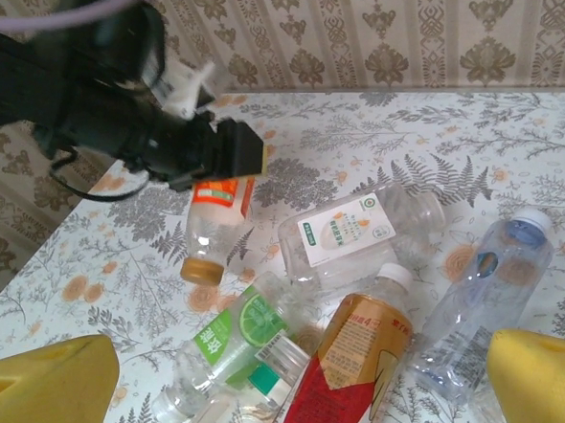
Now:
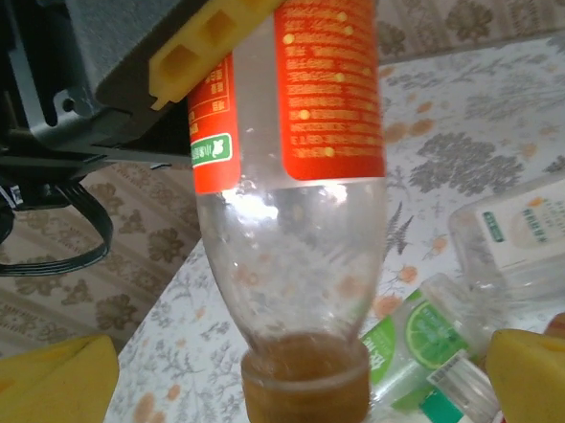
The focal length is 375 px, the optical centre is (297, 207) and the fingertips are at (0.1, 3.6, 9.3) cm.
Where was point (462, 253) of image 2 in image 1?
[287, 255]
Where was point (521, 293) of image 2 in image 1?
[325, 283]
